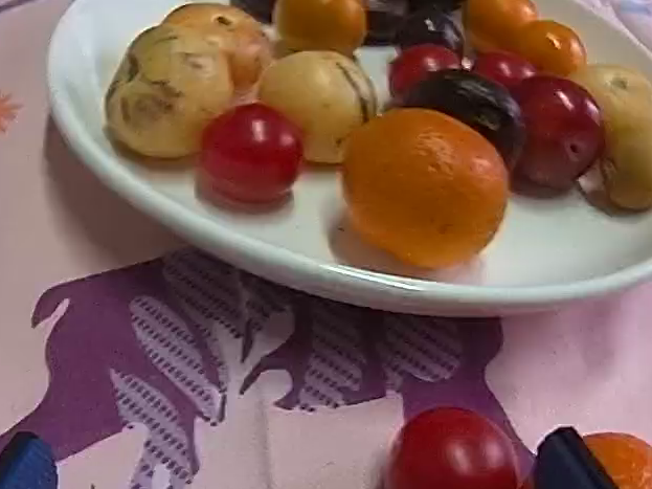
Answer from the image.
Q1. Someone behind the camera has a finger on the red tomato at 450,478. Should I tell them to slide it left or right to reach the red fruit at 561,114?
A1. Right.

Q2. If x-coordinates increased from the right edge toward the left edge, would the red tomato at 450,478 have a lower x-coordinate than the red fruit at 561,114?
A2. No.

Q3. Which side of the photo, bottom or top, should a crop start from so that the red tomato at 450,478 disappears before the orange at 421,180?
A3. Bottom.

